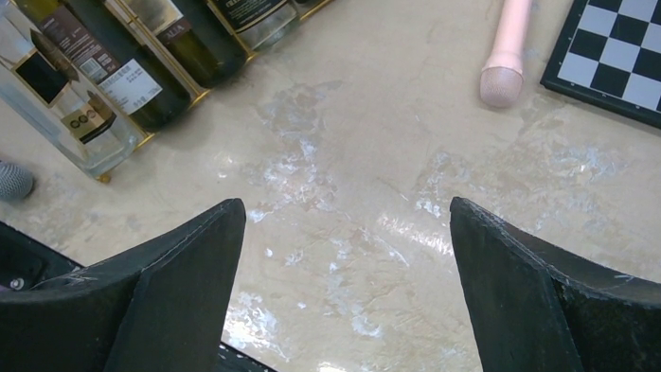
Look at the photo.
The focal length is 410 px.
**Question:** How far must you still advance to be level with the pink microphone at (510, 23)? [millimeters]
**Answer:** Roughly 364 mm.

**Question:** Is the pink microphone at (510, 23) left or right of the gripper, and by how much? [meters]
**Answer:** Right 0.195 m.

